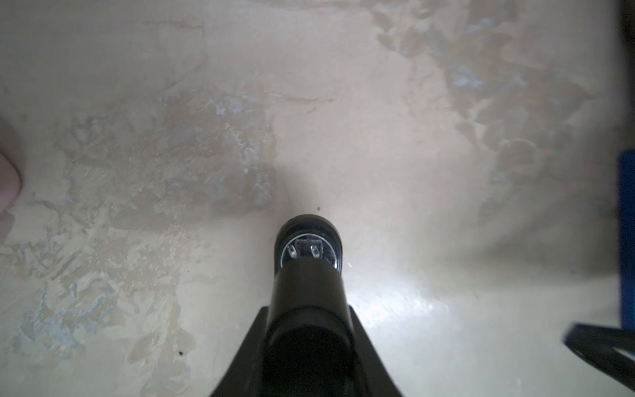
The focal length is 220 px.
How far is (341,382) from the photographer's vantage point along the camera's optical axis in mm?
62

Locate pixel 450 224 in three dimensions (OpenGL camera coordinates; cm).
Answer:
(10.7, -2.2, -16.2)

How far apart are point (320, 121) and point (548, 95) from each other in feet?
0.541

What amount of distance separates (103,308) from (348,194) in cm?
18.7

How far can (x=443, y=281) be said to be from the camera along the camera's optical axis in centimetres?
16.4

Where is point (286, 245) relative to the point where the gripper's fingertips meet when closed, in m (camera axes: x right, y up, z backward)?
(-0.008, 0.026, -0.019)

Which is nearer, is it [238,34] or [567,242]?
[238,34]

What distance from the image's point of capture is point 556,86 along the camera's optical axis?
159mm

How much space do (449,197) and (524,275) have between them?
82mm

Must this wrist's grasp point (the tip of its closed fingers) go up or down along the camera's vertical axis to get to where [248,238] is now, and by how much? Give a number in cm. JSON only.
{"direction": "up", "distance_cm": 2.0}

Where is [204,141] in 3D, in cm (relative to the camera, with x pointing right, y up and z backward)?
(-6.8, 3.2, -15.0)

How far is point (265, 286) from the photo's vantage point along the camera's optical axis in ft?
0.521

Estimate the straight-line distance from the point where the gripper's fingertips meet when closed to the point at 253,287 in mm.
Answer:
75

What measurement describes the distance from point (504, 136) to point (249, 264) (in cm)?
20.2

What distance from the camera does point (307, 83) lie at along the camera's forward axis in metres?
0.151

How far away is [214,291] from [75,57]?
0.562ft

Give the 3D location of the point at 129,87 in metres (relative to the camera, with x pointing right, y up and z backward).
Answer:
(-0.115, 0.064, -0.146)

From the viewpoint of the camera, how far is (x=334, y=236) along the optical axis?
114 millimetres

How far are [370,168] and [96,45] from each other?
0.197 m

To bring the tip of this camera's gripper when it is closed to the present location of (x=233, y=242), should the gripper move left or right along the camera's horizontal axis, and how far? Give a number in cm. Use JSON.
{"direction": "left", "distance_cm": 4.9}

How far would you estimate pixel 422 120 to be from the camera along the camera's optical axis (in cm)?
15.6

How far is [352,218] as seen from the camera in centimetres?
15.8

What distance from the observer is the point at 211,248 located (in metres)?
0.155
